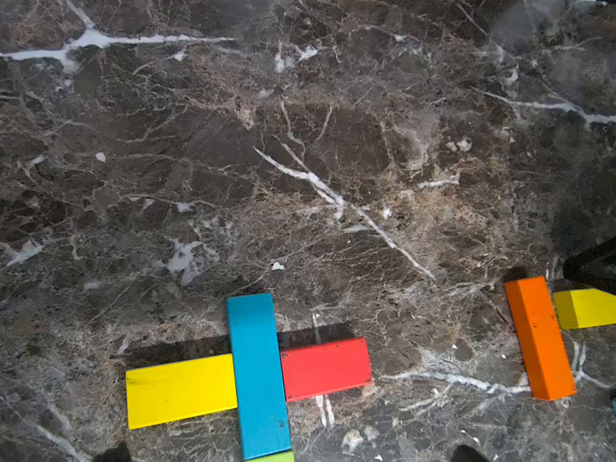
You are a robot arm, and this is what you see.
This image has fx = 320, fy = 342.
Would a 70 millimetres slot accommodate the blue block near (251,315) widthwise? (Y/N) Answer: Y
What is the distance between the camera and the yellow crossbar block near (187,389) in mm? Number only. Answer: 186
Please tell me how long the yellow crossbar block near (187,389) is. I need it in mm. Number only. Answer: 59
I want to know how far the blue block near (251,315) is from the camera. I need it in mm. Number only. Answer: 203
